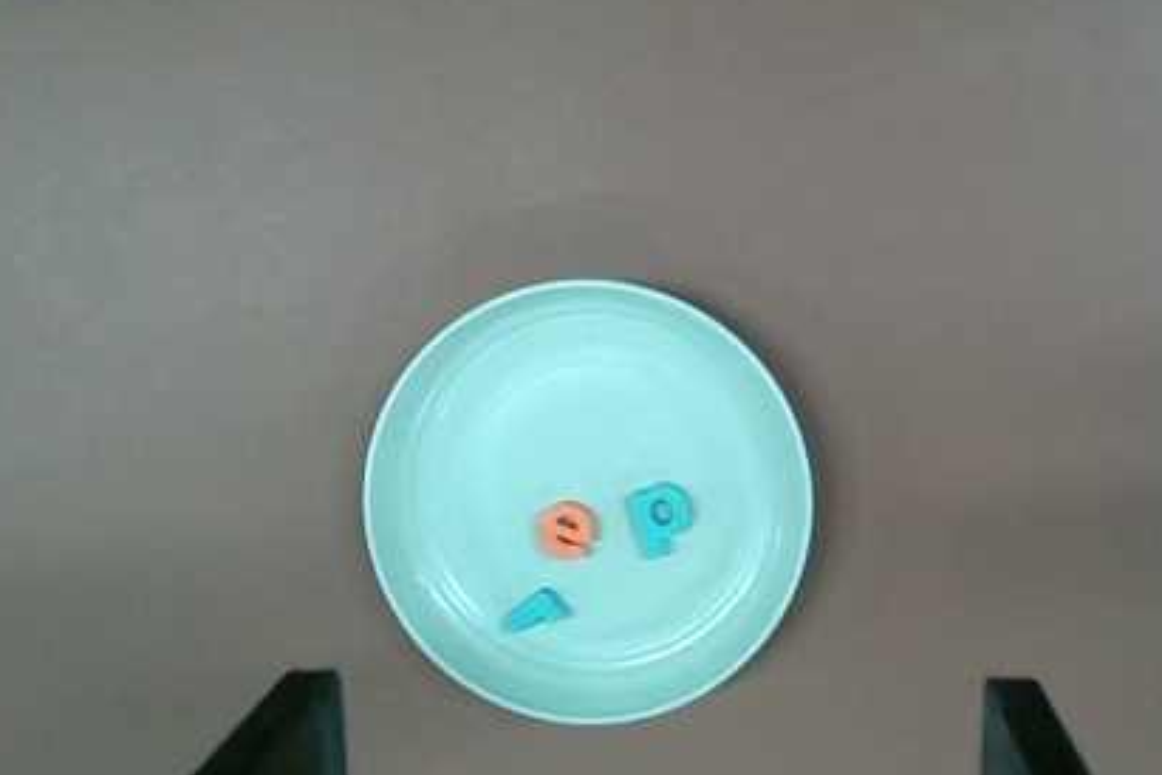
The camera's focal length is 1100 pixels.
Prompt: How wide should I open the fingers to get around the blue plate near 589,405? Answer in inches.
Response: 7.8

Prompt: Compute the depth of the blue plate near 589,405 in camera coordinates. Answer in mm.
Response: 499

